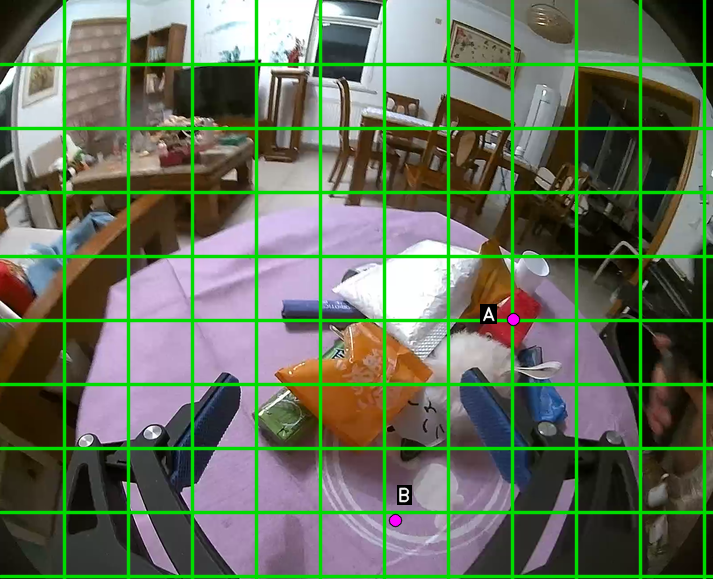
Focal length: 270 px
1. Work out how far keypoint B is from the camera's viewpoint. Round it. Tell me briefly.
Around 0.12 m.
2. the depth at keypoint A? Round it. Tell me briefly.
About 0.20 m from the camera.
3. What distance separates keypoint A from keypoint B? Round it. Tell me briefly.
My estimate is 0.17 m.
